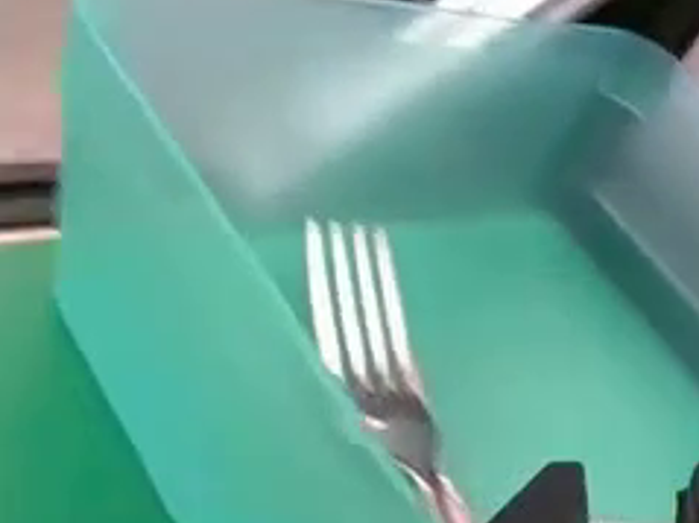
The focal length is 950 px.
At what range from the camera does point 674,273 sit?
0.275 metres

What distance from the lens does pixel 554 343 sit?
0.852ft

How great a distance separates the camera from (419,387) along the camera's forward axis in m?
0.223

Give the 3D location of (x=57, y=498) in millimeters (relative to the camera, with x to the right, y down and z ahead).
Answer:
(-51, 43, 179)

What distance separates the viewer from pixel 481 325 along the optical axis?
0.831 ft

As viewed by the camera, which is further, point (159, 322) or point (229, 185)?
point (229, 185)

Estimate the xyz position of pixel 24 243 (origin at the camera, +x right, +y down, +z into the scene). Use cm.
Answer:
(-6.7, -0.3, 21.8)

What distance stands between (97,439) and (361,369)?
2.28 inches

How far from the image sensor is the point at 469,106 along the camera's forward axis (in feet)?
0.847

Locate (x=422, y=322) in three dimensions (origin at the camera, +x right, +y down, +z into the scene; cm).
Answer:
(1.9, 1.6, 24.6)

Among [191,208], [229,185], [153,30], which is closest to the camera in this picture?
[191,208]

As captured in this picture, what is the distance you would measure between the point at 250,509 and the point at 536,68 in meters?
0.154

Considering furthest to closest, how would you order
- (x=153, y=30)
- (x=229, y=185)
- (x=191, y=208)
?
(x=229, y=185) > (x=153, y=30) > (x=191, y=208)

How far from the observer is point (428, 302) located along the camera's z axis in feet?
0.828

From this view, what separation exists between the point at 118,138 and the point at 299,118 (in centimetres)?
7.4

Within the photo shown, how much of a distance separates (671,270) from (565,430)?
71 millimetres

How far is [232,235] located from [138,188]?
2.7 centimetres

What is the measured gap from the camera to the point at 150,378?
17.8cm

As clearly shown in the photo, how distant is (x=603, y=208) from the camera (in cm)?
29.1

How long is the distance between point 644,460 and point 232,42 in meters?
0.143

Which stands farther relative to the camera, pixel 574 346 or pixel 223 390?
pixel 574 346

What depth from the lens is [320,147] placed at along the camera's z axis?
245 mm
